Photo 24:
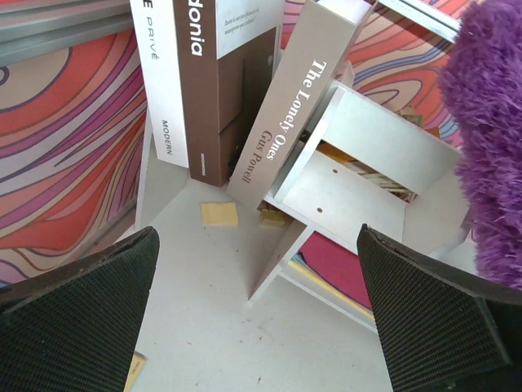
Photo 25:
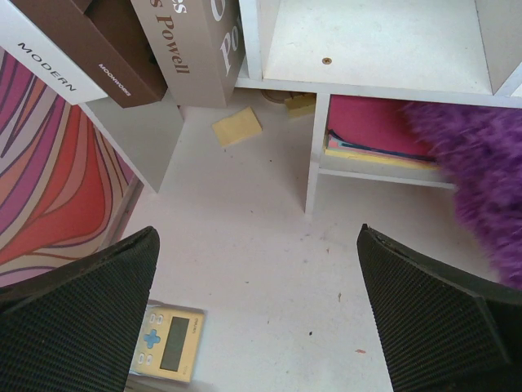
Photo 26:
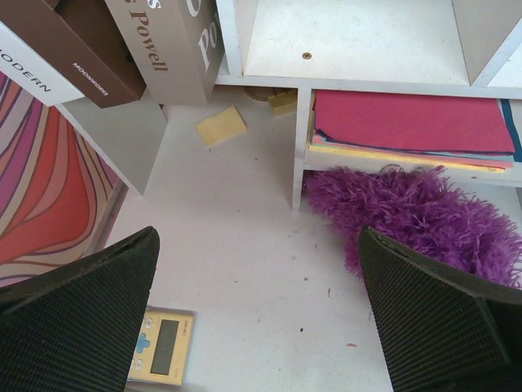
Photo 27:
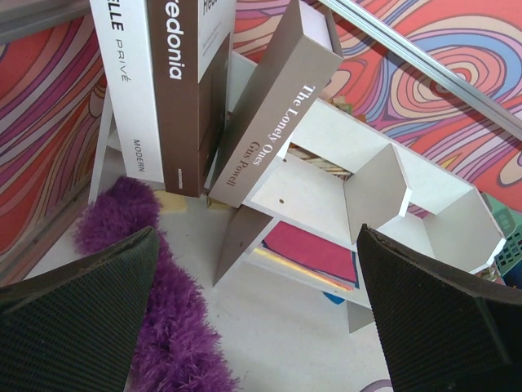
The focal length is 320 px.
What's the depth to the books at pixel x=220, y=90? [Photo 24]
29.6 cm

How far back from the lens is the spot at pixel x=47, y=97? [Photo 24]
34.5 cm

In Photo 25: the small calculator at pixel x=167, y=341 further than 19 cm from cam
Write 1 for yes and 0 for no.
1

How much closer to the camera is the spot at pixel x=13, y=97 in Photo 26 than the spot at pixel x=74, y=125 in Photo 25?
7.1 cm

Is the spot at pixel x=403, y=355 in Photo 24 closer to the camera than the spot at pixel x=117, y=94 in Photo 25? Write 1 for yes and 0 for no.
1

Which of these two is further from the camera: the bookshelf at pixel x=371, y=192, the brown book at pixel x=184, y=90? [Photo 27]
the bookshelf

